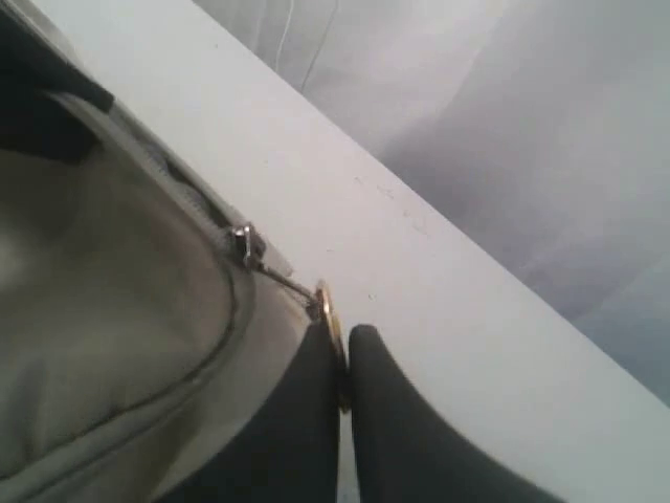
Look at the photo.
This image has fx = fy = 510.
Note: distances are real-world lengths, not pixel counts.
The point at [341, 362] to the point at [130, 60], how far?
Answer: 0.469 metres
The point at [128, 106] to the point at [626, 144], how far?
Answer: 0.420 metres
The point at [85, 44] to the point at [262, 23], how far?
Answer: 0.210 metres
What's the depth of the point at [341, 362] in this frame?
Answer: 0.100 metres
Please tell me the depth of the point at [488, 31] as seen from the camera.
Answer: 0.449 metres
